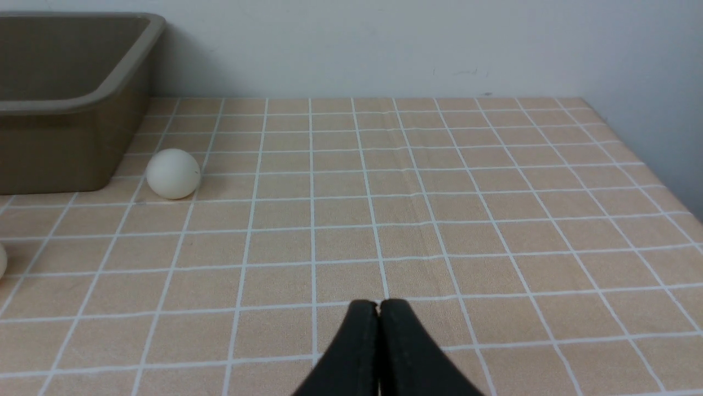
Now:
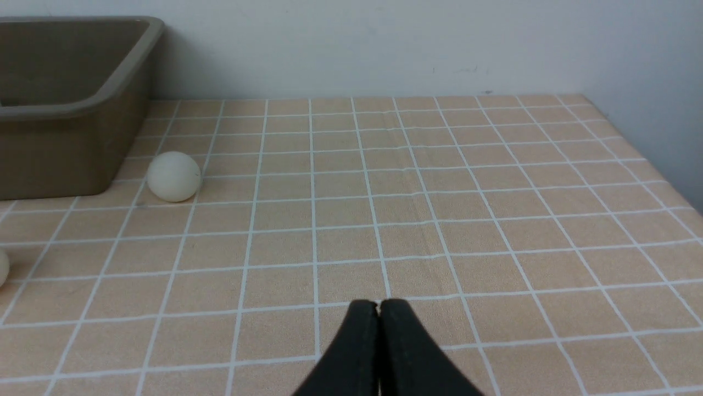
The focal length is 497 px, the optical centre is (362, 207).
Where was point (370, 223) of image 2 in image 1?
[369, 223]
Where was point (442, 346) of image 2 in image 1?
[442, 347]
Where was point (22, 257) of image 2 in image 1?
[20, 252]
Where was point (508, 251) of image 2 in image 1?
[506, 253]
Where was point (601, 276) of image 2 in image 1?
[598, 279]
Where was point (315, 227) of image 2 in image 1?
[314, 227]
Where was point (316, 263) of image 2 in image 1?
[315, 262]
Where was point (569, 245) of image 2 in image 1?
[567, 248]
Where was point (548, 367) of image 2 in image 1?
[544, 369]
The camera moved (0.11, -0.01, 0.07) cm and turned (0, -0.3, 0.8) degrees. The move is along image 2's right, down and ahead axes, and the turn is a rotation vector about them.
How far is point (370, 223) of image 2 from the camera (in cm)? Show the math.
In image 1: (369, 223)
Lens distortion: small
With the camera's turn undone = (369, 223) rotated by (0, 0.3, -0.8) degrees = (372, 223)
Parallax in x = 372 - 370 = 2 px, too small to triangulate
Depth ≈ 39.0 cm
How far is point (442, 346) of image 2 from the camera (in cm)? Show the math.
In image 1: (442, 347)
Lens distortion: small
With the camera's turn undone = (442, 347) rotated by (0, 0.3, -0.8) degrees = (447, 346)
Parallax in x = 447 - 442 = 5 px, too small to triangulate
Depth ≈ 29.5 cm
